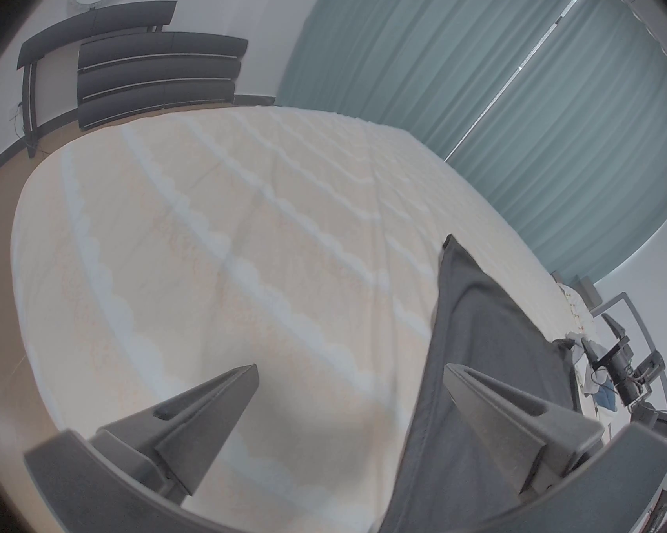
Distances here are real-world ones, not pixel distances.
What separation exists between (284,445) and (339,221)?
0.190 meters

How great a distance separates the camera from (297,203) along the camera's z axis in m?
0.197

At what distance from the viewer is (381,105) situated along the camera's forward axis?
1267 mm

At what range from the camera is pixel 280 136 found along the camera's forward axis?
0.908ft

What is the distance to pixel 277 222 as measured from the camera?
0.171 m

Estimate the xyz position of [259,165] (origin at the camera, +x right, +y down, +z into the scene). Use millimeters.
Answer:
(-85, -114, 211)

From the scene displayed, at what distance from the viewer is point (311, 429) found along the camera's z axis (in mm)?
92

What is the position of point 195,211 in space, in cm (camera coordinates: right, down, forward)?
(-10.8, -4.3, 14.1)

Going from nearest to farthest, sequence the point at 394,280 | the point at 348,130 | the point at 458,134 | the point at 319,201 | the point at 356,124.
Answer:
1. the point at 394,280
2. the point at 319,201
3. the point at 348,130
4. the point at 356,124
5. the point at 458,134

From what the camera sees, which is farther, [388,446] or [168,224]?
[168,224]

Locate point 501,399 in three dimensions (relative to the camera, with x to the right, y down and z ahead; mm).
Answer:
(56, 45, 47)

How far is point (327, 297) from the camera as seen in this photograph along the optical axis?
14.7cm

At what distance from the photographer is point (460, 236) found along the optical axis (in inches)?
13.70

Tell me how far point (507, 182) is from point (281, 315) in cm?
169.6

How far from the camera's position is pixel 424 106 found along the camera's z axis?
43.96 inches

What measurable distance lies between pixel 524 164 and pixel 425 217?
4.721 feet

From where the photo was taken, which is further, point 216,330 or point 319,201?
point 319,201

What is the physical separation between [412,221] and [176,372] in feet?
1.006

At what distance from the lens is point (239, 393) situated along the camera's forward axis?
0.076 m

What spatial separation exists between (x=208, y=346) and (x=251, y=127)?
30.1 centimetres

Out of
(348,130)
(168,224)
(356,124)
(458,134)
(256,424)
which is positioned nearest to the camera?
(256,424)

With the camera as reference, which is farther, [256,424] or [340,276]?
[340,276]

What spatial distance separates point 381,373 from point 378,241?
0.435 ft
